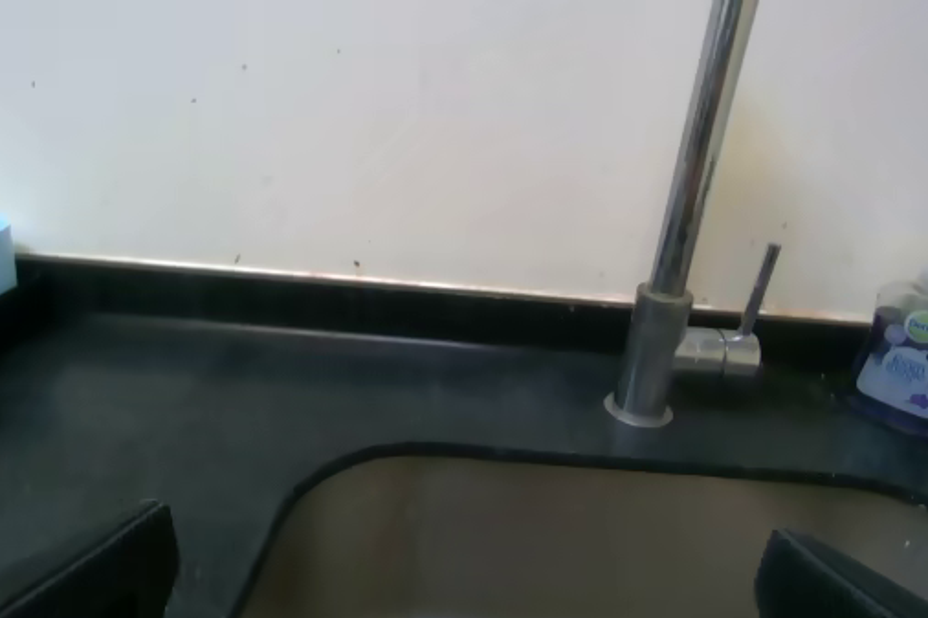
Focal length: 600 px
If the gripper must move toward the blue soap bottle at column 919, row 353, should it shift right or left in this view?

right

In a frame centered on the blue soap bottle at column 919, row 353 with image x pointing right, is the x coordinate of the tap at column 686, row 219 negative or positive?

negative

If the photo is trimmed a little at a time from the bottom, which of the blue soap bottle at column 919, row 353 or the tap at column 686, row 219 gets cut off first?

the blue soap bottle

After turning the picture upside down, would the blue soap bottle at column 919, row 353 end up nearer the bottom edge than the tap at column 686, row 219?

no

